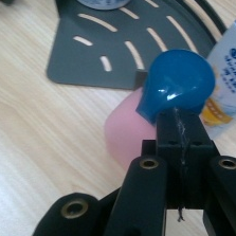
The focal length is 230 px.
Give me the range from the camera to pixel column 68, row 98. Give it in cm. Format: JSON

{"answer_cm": 26.8}

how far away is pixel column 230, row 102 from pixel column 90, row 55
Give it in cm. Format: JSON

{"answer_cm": 18.2}

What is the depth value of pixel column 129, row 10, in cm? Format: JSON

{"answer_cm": 32.7}

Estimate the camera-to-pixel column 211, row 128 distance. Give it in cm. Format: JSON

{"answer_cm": 21.7}

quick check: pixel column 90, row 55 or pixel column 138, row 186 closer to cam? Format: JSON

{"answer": "pixel column 138, row 186"}

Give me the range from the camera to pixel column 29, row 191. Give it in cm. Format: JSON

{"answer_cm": 22.7}

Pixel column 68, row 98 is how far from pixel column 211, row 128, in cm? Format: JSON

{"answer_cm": 15.8}

